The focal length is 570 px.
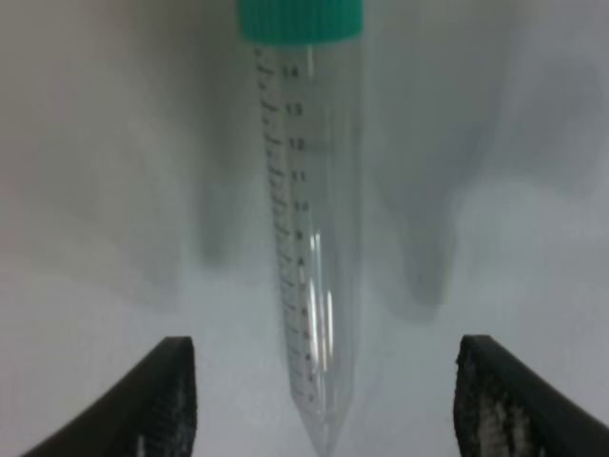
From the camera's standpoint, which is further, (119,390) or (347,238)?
(347,238)

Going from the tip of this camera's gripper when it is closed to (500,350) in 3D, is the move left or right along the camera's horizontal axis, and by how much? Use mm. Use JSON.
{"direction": "right", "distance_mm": 32}

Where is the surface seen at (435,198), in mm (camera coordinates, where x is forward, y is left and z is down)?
(123, -28, -7)

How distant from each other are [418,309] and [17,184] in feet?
0.31

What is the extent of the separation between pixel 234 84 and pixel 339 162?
0.03 m

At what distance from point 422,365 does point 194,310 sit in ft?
0.19

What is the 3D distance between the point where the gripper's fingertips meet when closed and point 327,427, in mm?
39

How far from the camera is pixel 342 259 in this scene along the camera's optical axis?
0.13 m

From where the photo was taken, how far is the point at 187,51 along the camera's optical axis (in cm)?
11.2

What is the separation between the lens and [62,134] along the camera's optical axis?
0.12 m

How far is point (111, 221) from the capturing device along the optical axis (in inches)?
5.09

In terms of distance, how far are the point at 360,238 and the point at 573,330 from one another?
56 millimetres

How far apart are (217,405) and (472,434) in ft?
0.23

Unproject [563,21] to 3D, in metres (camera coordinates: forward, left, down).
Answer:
(0.105, -0.048, -0.038)

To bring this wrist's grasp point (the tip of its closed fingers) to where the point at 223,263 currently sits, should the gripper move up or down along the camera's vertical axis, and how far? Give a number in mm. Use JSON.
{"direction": "up", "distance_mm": 23}

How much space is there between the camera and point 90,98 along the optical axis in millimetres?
117

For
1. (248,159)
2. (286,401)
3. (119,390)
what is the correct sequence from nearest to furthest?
1. (119,390)
2. (248,159)
3. (286,401)

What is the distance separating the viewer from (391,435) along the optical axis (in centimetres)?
15.4

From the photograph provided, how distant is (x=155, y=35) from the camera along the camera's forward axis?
110 millimetres

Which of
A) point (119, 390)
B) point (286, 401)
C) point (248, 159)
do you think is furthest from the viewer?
point (286, 401)

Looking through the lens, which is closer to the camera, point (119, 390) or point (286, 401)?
point (119, 390)

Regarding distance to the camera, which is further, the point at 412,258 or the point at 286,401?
the point at 286,401

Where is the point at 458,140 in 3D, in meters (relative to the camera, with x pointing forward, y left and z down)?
(0.117, -0.031, -0.019)

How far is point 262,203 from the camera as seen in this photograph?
125mm

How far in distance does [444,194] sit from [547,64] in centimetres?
3.1

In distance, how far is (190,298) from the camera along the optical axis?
0.452 ft

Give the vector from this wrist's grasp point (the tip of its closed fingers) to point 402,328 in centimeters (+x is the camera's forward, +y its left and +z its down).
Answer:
(1.9, -1.9, -0.7)
